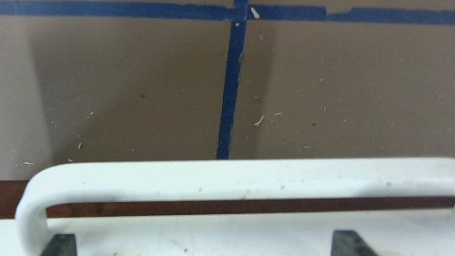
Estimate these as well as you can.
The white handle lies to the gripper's right.
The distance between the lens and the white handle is 6.1 in.
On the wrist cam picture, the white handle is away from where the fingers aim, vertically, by 0.9 in up.
